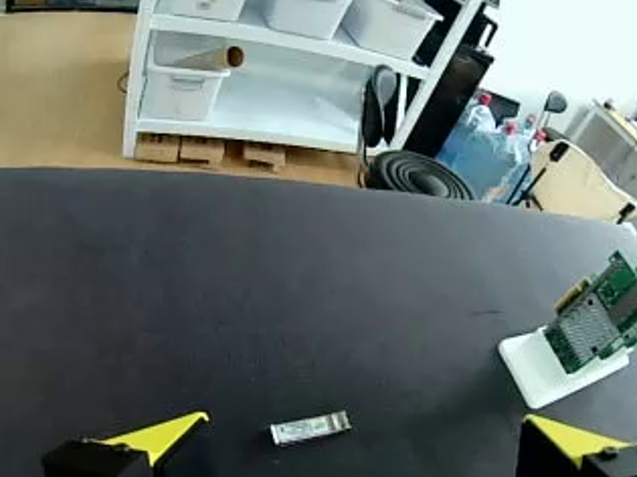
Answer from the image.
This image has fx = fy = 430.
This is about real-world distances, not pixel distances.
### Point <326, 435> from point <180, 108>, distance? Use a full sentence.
distance from point <326, 435> to point <180, 108> is roughly 145.5 centimetres

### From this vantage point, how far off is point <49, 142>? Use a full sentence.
The depth of point <49, 142> is 141.4 centimetres.

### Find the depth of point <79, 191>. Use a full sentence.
The z-distance from the camera to point <79, 191> is 34.6 centimetres.

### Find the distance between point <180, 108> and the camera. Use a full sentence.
Point <180, 108> is at a depth of 147.9 centimetres.

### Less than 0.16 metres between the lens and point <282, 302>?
no

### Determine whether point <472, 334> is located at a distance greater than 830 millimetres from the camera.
no

